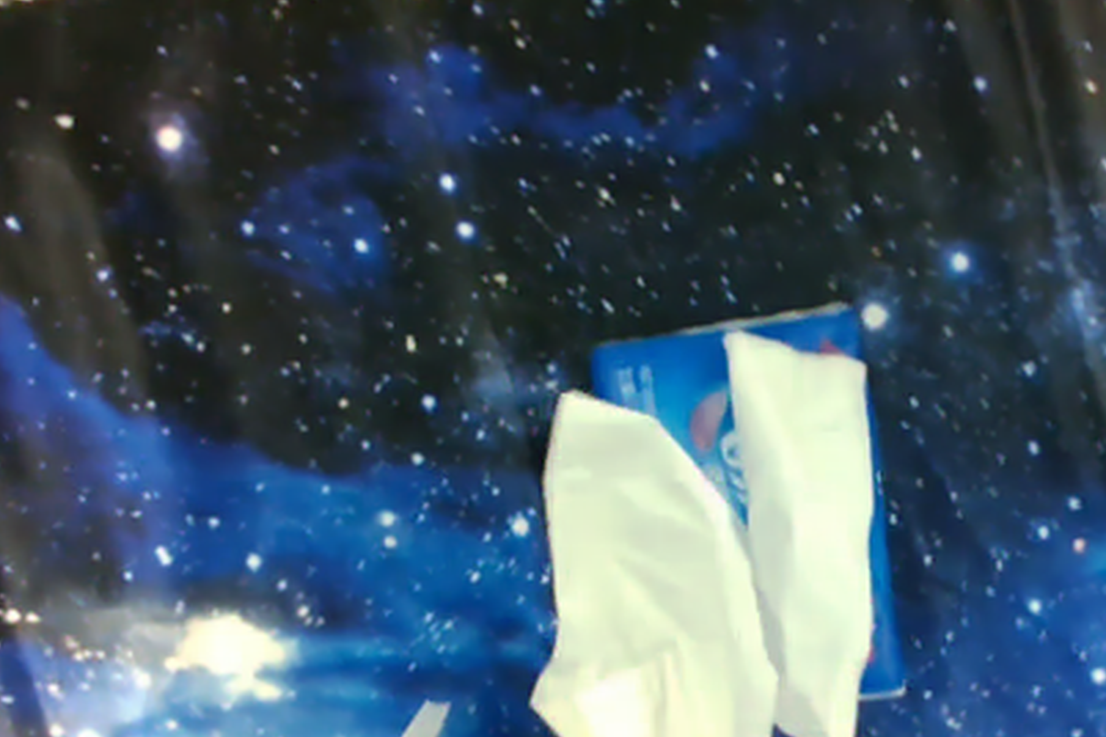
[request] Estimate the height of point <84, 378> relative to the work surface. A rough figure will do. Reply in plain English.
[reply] Point <84, 378> is 0 inches above the work surface.
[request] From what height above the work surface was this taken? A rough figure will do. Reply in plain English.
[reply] The lens's height over the work surface is 19 inches.
